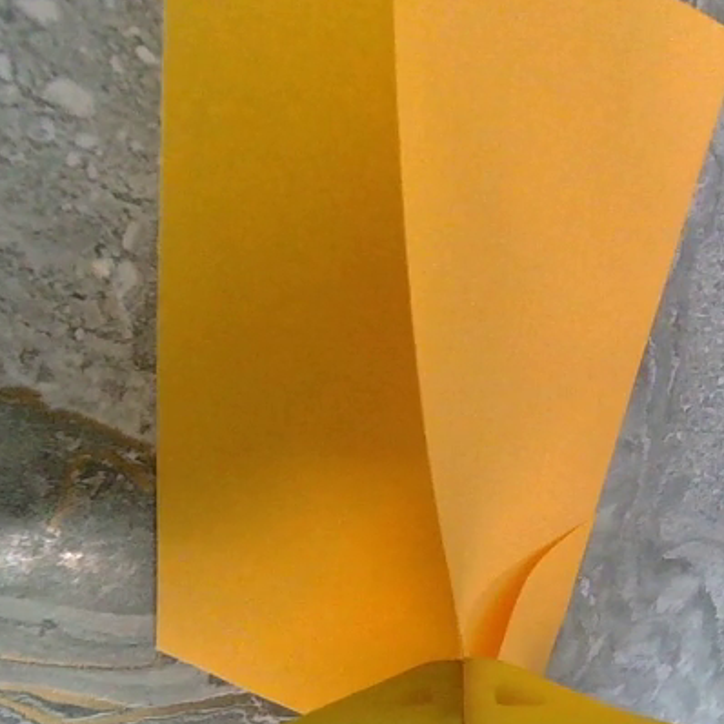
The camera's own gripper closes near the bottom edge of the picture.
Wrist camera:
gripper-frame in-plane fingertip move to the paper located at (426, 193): left: 0.2 inches, then up: 2.3 inches
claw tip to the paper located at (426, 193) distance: 2.7 inches
